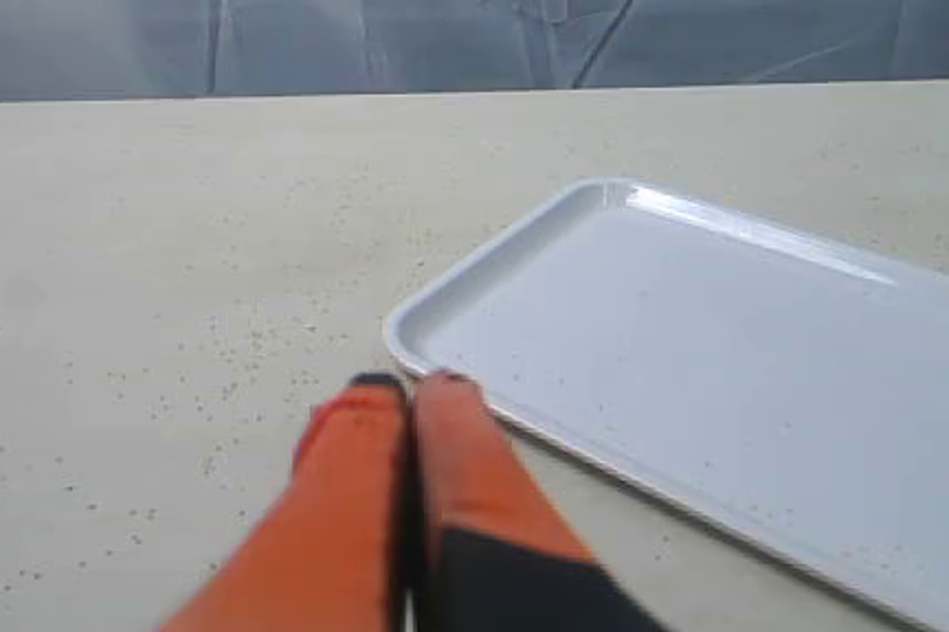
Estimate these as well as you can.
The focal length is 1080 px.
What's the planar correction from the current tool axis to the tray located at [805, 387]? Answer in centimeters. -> 15.5 centimeters to the right and 15.9 centimeters down.
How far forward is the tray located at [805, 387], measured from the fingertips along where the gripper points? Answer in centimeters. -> 26.5 centimeters.
